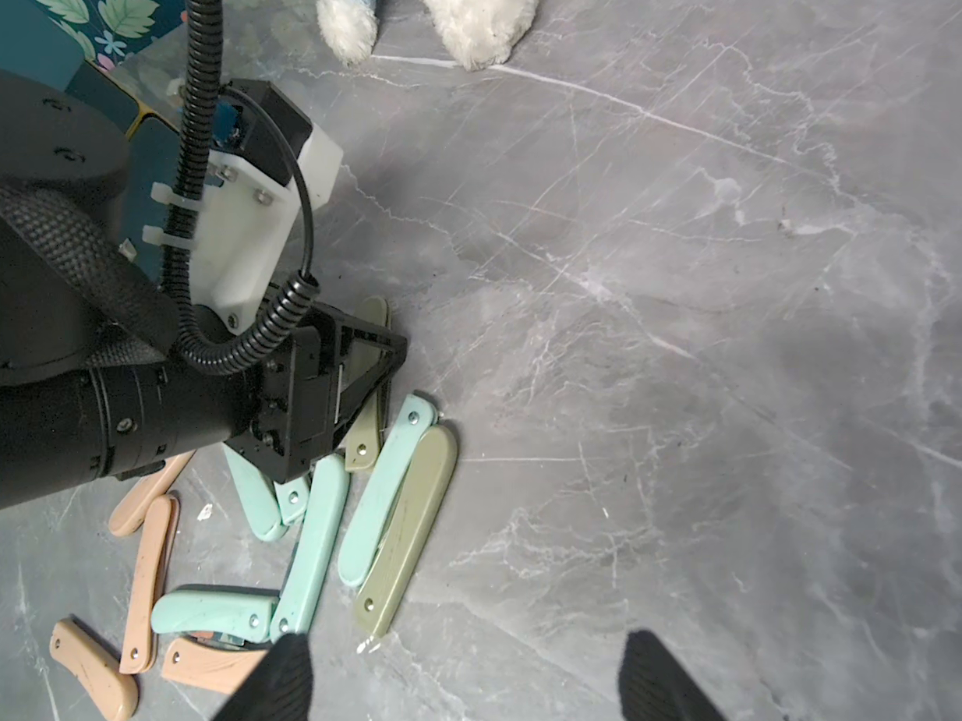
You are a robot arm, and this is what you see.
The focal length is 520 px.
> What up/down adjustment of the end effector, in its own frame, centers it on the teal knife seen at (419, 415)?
Move the gripper 6.1 cm down.
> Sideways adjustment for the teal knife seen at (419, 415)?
It's 1.8 cm left.
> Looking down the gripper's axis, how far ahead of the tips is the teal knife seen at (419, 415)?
About 17.7 cm along the axis.
